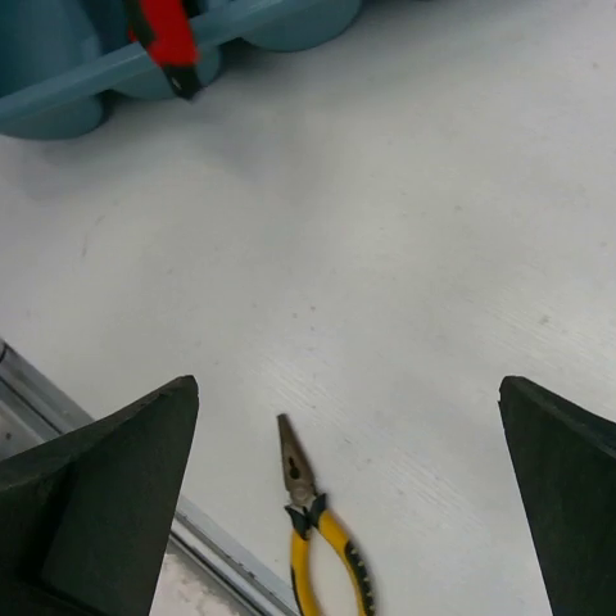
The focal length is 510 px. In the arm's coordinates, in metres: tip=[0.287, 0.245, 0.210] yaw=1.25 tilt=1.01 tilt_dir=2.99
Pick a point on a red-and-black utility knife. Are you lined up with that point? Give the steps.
Red-and-black utility knife: pixel (159, 22)
Where the gripper would land if lowered vertically: (429, 388)
Offset right in the picture ≈ -0.118 m
Offset up in the picture ≈ 0.194 m
Picture right, in the arm's axes = (cos(yaw), sin(yaw)) = (cos(1.25), sin(1.25)) = (0.315, 0.949)
Picture up, in the arm's axes = (-sin(yaw), cos(yaw)) = (-0.949, 0.315)
Move = offset right * picture right + offset up * picture up = -0.118 * (0.315, 0.949) + 0.194 * (-0.949, 0.315) = (-0.221, -0.051) m
Goal = tip + move = (0.287, 0.245) + (-0.221, -0.051) = (0.066, 0.194) m
Length of the move = sqrt((-0.221)^2 + (-0.051)^2) = 0.227 m
Lined up (within 0.02 m)? 0.227 >= 0.02, so no
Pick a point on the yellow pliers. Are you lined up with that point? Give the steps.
Yellow pliers: pixel (308, 510)
Where the gripper would land if lowered vertically: (429, 388)
Offset right in the picture ≈ -0.089 m
Offset up in the picture ≈ -0.087 m
Picture right, in the arm's axes = (cos(yaw), sin(yaw)) = (cos(1.25), sin(1.25)) = (0.315, 0.949)
Picture up, in the arm's axes = (-sin(yaw), cos(yaw)) = (-0.949, 0.315)
Move = offset right * picture right + offset up * picture up = -0.089 * (0.315, 0.949) + (-0.087) * (-0.949, 0.315) = (0.055, -0.112) m
Goal = tip + move = (0.287, 0.245) + (0.055, -0.112) = (0.342, 0.133) m
Length of the move = sqrt(0.055^2 + (-0.112)^2) = 0.125 m
Lined up (within 0.02 m)? 0.125 >= 0.02, so no
